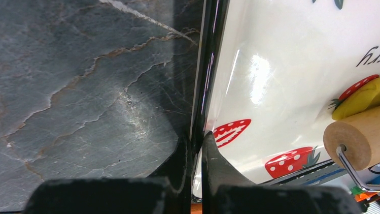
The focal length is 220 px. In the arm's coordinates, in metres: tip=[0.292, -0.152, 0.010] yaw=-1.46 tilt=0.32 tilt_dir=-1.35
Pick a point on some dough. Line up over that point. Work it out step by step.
Dough: pixel (370, 95)
Going straight down, the gripper lands at: (196, 133)
Gap right in the picture ~ 0.143 m
Gap up in the picture ~ 0.001 m
Picture right, in the arm's axes = (cos(yaw), sin(yaw)) = (cos(-1.46), sin(-1.46)) = (0.111, -0.994)
Picture up, in the arm's axes = (-sin(yaw), cos(yaw)) = (0.994, 0.111)
Move = gap right * picture right + gap up * picture up = 0.143 * (0.111, -0.994) + 0.001 * (0.994, 0.111) = (0.017, -0.142) m
Goal = tip + move = (0.292, -0.152) + (0.017, -0.142) = (0.309, -0.294) m
Distance to move = sqrt(0.017**2 + (-0.142)**2) = 0.143 m
Lined up already (within 0.02 m)? 0.143 >= 0.02, so no
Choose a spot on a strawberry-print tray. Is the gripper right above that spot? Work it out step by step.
Strawberry-print tray: pixel (287, 58)
Going straight down, the gripper lands at: (196, 133)
Gap right in the picture ~ 0.053 m
Gap up in the picture ~ 0.051 m
Picture right, in the arm's axes = (cos(yaw), sin(yaw)) = (cos(-1.46), sin(-1.46)) = (0.111, -0.994)
Picture up, in the arm's axes = (-sin(yaw), cos(yaw)) = (0.994, 0.111)
Move = gap right * picture right + gap up * picture up = 0.053 * (0.111, -0.994) + 0.051 * (0.994, 0.111) = (0.057, -0.047) m
Goal = tip + move = (0.292, -0.152) + (0.057, -0.047) = (0.349, -0.199) m
Distance to move = sqrt(0.057**2 + (-0.047)**2) = 0.074 m
Lined up (within 0.02 m)? 0.074 >= 0.02, so no
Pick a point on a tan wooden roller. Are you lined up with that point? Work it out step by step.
Tan wooden roller: pixel (375, 133)
Going straight down, the gripper lands at: (196, 133)
Gap right in the picture ~ 0.122 m
Gap up in the picture ~ -0.005 m
Picture right, in the arm's axes = (cos(yaw), sin(yaw)) = (cos(-1.46), sin(-1.46)) = (0.111, -0.994)
Picture up, in the arm's axes = (-sin(yaw), cos(yaw)) = (0.994, 0.111)
Move = gap right * picture right + gap up * picture up = 0.122 * (0.111, -0.994) + (-0.005) * (0.994, 0.111) = (0.009, -0.122) m
Goal = tip + move = (0.292, -0.152) + (0.009, -0.122) = (0.301, -0.274) m
Distance to move = sqrt(0.009**2 + (-0.122)**2) = 0.122 m
Lined up (within 0.02 m)? 0.122 >= 0.02, so no
